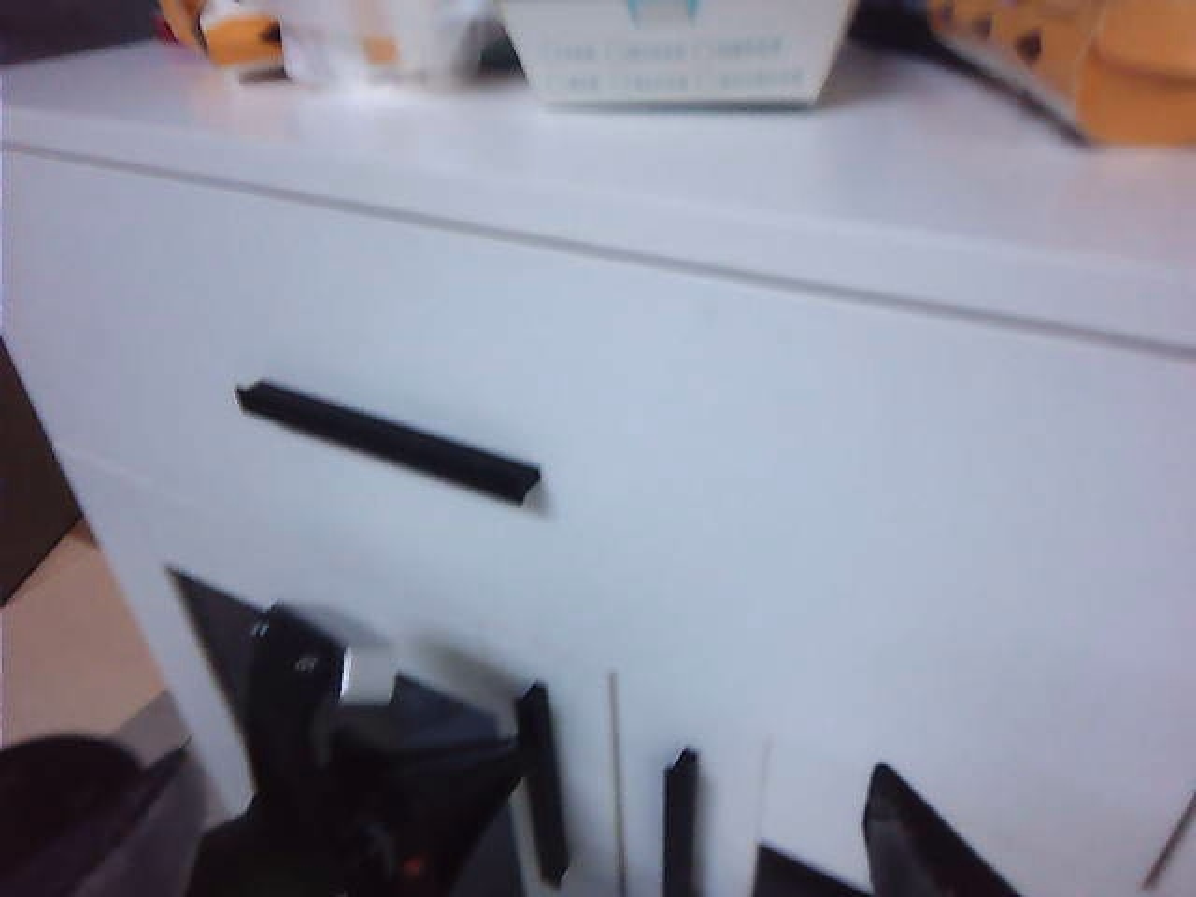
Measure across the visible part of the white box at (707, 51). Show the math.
Actual size ≈ 11.3 cm
Edge pixels: (518, 51), (836, 51)
Size in pixels = 836 - 518 = 318 px
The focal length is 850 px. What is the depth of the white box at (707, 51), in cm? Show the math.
Distance from the camera = focal length · actual size / size in pixels = 850 · 11.3 / 318 = 30.2 cm
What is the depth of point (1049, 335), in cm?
20.3
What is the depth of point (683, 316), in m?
0.252
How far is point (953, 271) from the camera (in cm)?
20.7
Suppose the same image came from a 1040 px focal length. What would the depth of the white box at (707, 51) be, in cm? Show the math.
Distance from the camera = focal length · actual size / size in pixels = 1040 · 11.3 / 318 = 37.0 cm
